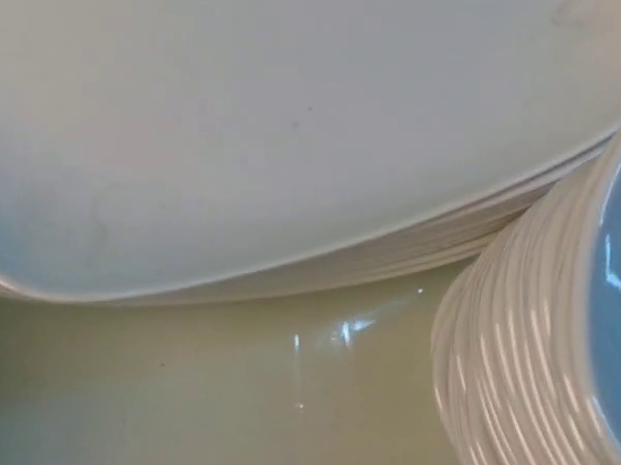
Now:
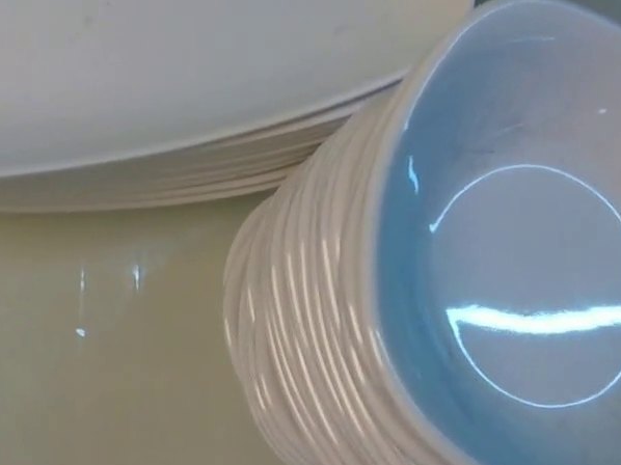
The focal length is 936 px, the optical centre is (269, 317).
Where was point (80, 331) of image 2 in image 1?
[299, 405]
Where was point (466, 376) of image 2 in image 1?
out of view
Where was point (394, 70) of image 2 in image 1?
[585, 139]
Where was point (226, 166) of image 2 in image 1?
[427, 244]
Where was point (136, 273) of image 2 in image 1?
[344, 346]
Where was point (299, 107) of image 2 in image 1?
[494, 185]
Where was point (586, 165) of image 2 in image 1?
out of view
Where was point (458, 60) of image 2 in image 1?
out of view
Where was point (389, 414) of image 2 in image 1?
out of view
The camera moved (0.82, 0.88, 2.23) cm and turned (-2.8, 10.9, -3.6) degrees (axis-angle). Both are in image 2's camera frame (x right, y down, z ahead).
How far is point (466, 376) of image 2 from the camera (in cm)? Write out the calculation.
In image 1: out of view, so can't triangulate
Depth by eye ≈ 22.9 cm
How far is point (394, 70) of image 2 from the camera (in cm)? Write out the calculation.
In image 1: (585, 139)
Lens distortion: small
Without the rotation = (585, 139) rotated by (2.8, -10.9, 3.6) degrees = (410, 114)
Parallax in y = 114 − 70 = 44 px
Pixels from centre = 114 − 317 = -203 px
Depth = (focal length × move down − pixels from centre × move ahead) / parallax = (936 × 0.88 − (-203) × 2.23) / 44 = (823.68 − (-452.69)) / 44 = 1276.37 / 44 = 29.0 cm
